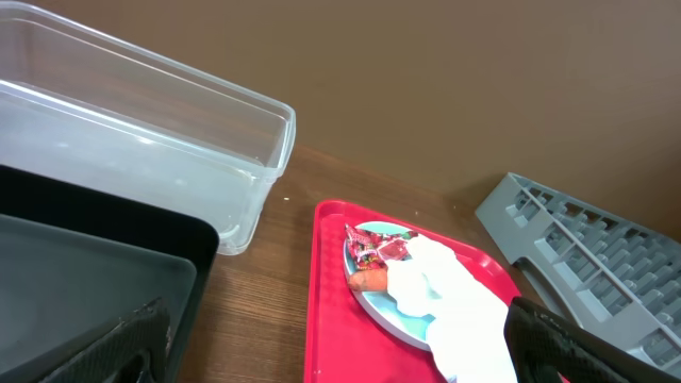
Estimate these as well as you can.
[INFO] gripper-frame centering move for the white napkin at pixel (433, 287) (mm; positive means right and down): [92, 162]
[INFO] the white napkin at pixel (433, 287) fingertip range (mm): 270
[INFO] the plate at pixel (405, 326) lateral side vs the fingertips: right
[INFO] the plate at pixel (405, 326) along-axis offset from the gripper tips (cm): 16.3
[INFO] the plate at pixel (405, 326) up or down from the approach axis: down
